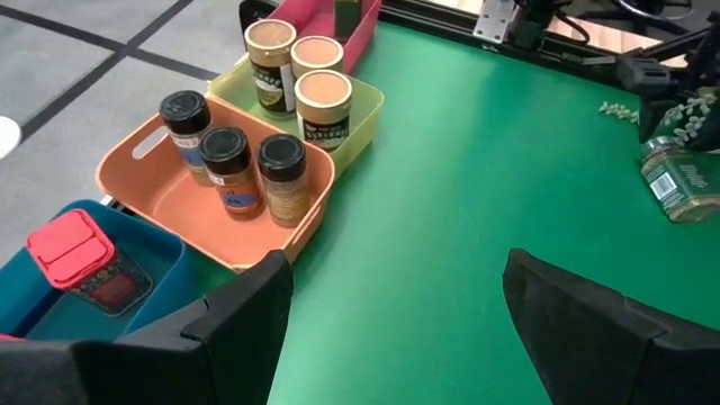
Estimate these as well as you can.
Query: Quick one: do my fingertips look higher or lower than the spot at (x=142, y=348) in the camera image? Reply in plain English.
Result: In the camera image, the fingertips appear higher than the spot at (x=142, y=348).
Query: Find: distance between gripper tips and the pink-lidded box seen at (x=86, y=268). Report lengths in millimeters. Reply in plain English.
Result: Measured at the fingertips, my distance to the pink-lidded box seen at (x=86, y=268) is 292 mm.
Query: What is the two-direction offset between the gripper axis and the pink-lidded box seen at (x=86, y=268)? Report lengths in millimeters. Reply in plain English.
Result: The sideways and vertical offset from the gripper's axis to the pink-lidded box seen at (x=86, y=268) is 231 mm left and 89 mm down.
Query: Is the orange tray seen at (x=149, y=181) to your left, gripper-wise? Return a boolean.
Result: true
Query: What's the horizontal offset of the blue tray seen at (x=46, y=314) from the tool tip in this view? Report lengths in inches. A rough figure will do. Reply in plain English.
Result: Compared with the fingertips, the blue tray seen at (x=46, y=314) sits off to the side by 12 in left.
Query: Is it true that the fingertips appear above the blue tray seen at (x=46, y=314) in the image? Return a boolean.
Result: True.
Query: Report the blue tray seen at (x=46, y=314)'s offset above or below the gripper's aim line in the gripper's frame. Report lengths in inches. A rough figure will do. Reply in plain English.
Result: The TCP, moving up or down in the gripper frame to center on the blue tray seen at (x=46, y=314), needs to go 6 in down.
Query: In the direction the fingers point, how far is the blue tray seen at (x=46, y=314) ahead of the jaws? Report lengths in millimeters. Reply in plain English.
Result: The forward distance from the fingertips along the gripper's axis to the blue tray seen at (x=46, y=314) is 187 mm.
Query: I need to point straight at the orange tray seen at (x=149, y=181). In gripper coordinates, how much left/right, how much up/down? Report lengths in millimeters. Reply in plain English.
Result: The sideways and vertical offset from the gripper's axis to the orange tray seen at (x=149, y=181) is 247 mm left and 56 mm down.
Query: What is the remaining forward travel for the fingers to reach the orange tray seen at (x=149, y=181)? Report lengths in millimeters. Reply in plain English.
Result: The gripper's remaining advance to be level with the orange tray seen at (x=149, y=181) is 287 mm.
